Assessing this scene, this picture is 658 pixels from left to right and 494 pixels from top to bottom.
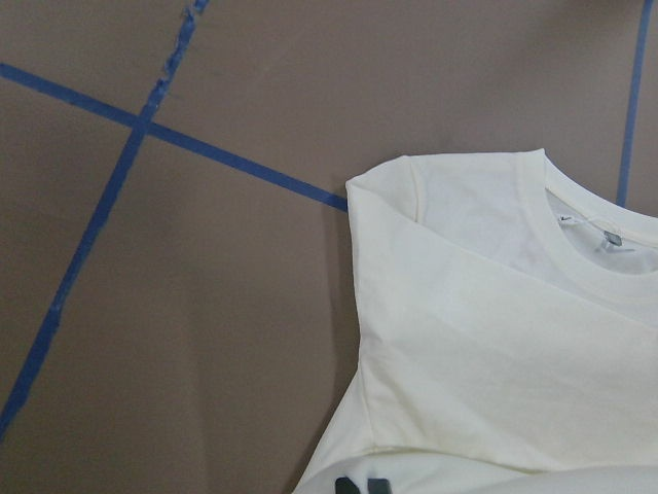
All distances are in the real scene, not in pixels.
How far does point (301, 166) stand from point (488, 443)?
246mm

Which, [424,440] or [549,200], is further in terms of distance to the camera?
[549,200]

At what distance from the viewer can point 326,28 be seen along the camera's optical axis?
0.40m

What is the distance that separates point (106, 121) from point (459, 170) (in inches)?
10.76

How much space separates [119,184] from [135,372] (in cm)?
12.8

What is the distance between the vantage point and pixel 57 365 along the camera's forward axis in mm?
299

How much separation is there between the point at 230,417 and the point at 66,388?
10.4 cm

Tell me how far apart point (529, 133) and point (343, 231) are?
20.1 cm

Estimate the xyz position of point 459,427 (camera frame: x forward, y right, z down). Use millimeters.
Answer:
(340, 92, 126)

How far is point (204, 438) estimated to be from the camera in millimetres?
310

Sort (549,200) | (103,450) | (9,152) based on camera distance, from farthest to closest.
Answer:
(549,200), (9,152), (103,450)

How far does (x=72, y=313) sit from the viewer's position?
307 millimetres

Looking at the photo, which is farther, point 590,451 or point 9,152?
point 590,451

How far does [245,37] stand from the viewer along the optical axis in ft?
1.24

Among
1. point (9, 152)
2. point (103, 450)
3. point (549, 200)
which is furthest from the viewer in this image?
point (549, 200)

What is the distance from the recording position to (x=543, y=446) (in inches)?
14.15

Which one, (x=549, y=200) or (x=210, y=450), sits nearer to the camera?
(x=210, y=450)

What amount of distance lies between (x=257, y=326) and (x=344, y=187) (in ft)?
0.41

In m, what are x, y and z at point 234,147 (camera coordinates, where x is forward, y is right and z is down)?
(0.358, -0.071, -0.076)

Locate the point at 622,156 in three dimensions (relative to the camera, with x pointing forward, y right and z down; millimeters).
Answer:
(447, 275, -87)

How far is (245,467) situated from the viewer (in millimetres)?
312

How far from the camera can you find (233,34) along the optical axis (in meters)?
0.38

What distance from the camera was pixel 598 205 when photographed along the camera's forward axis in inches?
16.80
